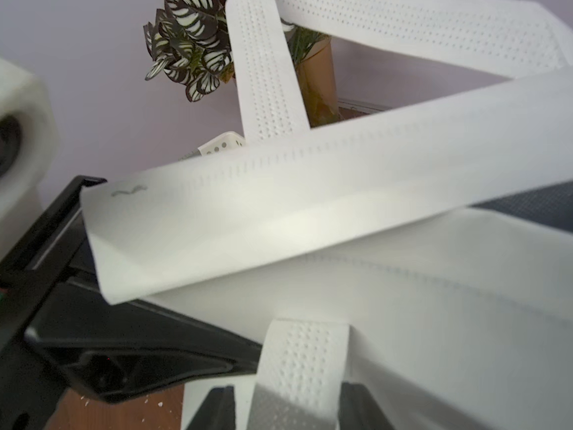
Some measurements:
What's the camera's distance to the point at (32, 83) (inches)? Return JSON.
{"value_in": 2.9}
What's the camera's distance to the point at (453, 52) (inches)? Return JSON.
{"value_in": 5.5}
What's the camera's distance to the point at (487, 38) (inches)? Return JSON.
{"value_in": 5.3}
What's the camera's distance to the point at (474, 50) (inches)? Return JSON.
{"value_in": 5.4}
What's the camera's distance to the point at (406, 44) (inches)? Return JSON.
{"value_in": 5.7}
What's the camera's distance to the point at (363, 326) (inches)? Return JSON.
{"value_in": 4.1}
